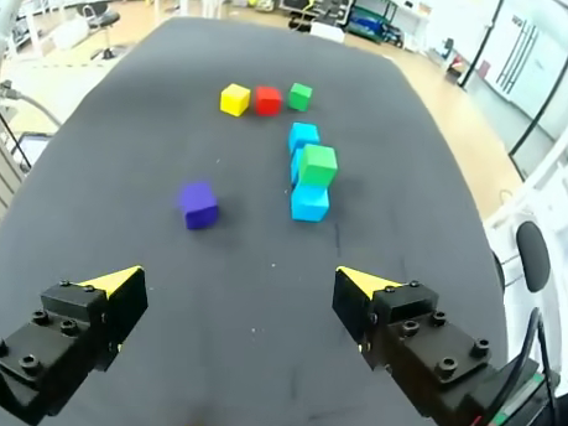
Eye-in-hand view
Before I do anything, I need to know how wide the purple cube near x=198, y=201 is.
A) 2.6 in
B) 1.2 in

B

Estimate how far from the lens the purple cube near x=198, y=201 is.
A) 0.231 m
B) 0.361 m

A

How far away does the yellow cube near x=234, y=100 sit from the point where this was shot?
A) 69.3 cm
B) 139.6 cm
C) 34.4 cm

C

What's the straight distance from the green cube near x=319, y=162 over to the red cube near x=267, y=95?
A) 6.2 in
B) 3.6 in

A

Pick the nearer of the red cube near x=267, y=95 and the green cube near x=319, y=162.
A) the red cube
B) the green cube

B

